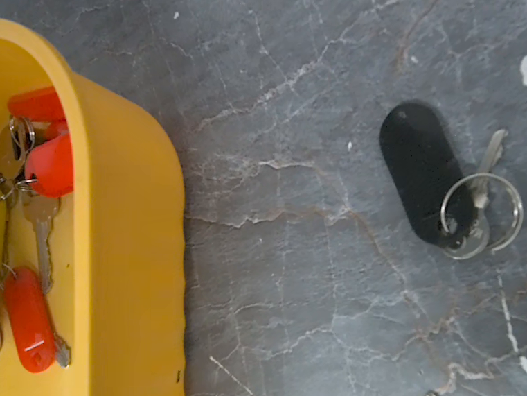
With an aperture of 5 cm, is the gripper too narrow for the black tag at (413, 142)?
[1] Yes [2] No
2
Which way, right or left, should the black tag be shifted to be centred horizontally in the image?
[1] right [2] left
2
